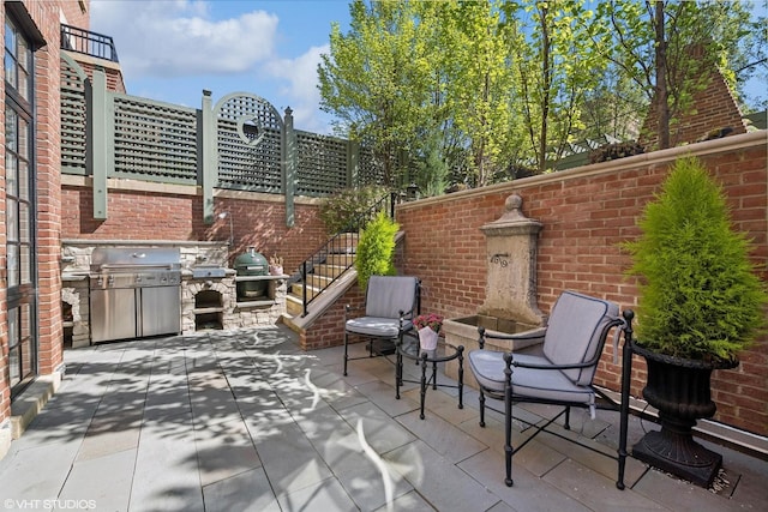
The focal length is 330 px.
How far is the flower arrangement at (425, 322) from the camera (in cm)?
291.4
